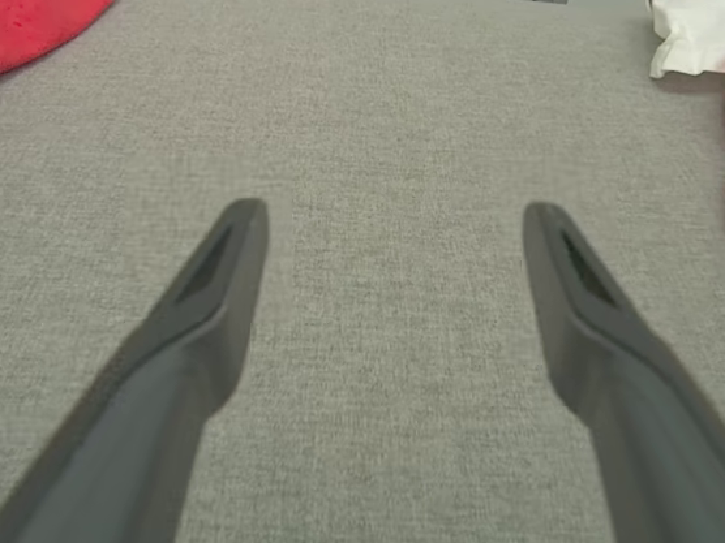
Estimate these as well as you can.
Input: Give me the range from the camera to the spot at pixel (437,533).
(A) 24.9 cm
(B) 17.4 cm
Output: (B) 17.4 cm
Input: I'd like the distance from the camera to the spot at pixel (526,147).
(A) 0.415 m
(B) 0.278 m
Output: (B) 0.278 m
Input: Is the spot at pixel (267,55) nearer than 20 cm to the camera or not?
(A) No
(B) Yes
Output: (A) No
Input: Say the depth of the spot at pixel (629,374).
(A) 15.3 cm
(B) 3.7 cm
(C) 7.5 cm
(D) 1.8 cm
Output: (C) 7.5 cm
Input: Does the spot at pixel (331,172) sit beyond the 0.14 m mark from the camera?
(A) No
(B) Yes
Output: (B) Yes
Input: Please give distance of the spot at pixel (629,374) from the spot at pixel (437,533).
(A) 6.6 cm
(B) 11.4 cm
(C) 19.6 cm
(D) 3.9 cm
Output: (B) 11.4 cm
